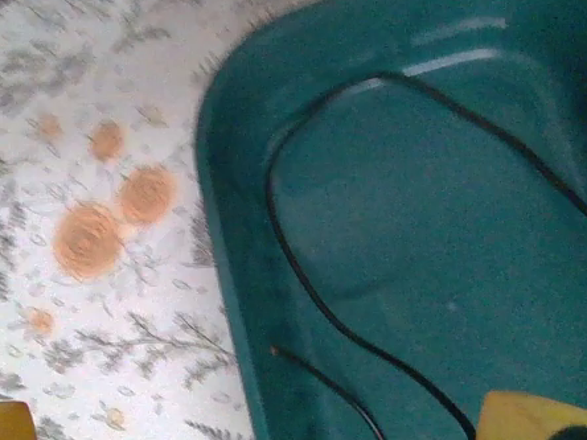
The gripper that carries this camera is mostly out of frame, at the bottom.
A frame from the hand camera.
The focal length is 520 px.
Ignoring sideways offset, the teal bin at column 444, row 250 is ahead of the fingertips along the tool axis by 13.5 cm.
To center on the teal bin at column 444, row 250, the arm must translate right.
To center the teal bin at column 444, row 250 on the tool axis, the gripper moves 8.7 cm right and 3.5 cm down.
